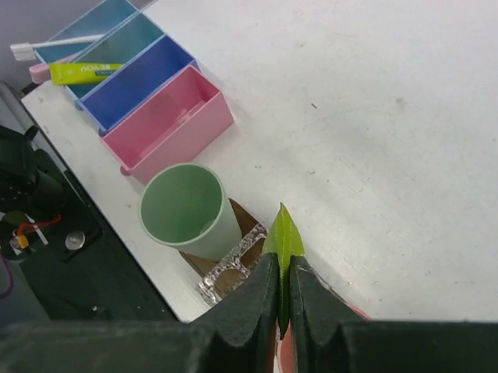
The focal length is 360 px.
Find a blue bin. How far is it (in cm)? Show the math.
Pixel: (110, 102)
Opposite edges: (91, 117), (182, 48)
Span in the image = sqrt((182 - 91)**2 + (117 - 48)**2) = 114 px
Actual span ~ 17.2 cm
Depth = focal length * actual span / span in the image = 360 * 17.2 / 114 = 54.3 cm
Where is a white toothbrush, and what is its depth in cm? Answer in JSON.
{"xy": [23, 50], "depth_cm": 54.8}
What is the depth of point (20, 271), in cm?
51.9
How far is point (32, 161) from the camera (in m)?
0.463
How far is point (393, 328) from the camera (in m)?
0.033
